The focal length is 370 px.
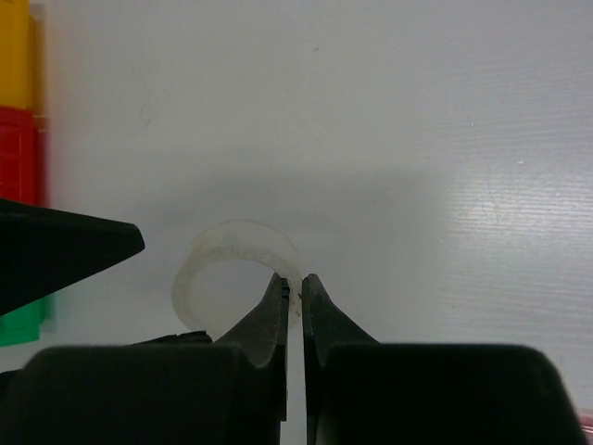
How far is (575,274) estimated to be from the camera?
0.245 meters

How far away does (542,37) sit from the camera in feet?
0.805

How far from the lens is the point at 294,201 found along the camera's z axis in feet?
1.013

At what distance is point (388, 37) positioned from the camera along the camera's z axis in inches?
10.93

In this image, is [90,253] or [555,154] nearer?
[90,253]

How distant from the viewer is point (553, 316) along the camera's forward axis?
250 mm

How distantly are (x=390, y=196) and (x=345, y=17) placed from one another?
147 mm

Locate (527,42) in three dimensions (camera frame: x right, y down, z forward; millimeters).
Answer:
(156, -126, 248)

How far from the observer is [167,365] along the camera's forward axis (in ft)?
0.108

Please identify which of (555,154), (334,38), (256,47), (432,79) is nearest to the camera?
(555,154)

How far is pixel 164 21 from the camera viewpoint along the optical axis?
1.125 ft

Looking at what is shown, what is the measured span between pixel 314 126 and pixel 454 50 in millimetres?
117

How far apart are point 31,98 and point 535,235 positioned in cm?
50.8

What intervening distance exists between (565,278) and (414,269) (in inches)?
3.92

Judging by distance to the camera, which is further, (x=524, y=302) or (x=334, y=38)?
(x=334, y=38)

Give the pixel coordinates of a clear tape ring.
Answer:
[232,250]

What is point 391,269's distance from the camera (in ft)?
0.934

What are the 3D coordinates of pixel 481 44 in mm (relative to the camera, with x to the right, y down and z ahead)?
(129, -129, 257)
